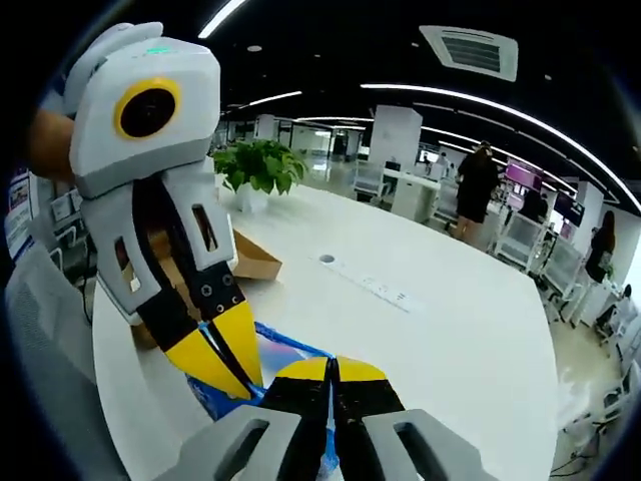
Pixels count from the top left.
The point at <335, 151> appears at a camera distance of 17.5 feet.
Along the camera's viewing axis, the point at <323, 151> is 17.5 feet out.
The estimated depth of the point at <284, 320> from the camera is 1.2 feet.
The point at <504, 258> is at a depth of 5.8 feet.
